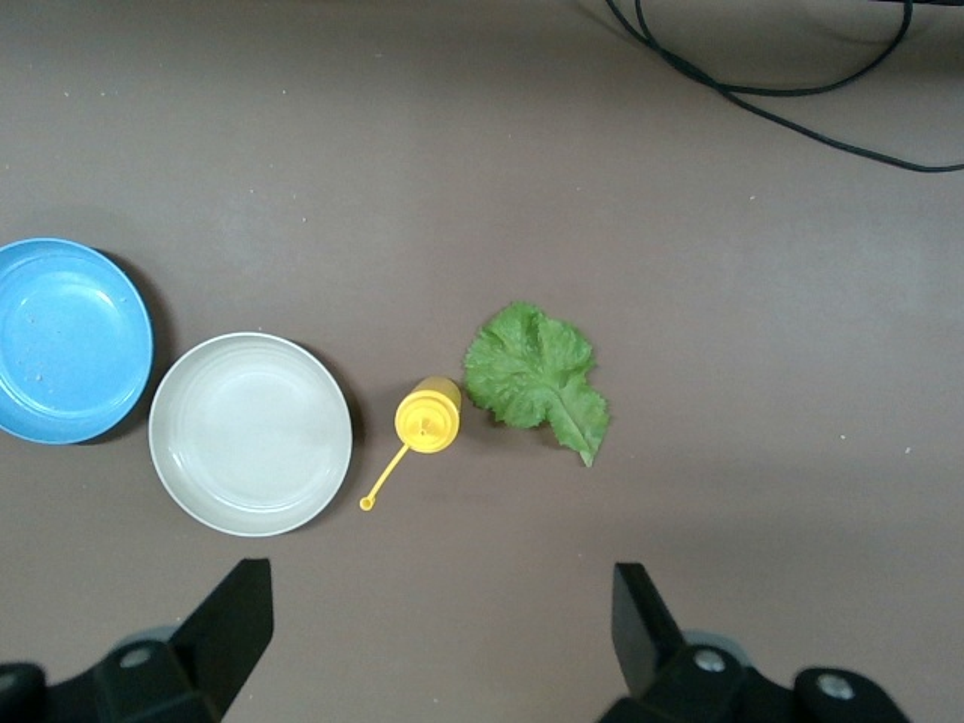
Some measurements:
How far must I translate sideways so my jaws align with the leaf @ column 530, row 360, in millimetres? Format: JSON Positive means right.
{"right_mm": 58}
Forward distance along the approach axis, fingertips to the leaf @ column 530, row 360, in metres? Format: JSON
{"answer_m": 0.400}
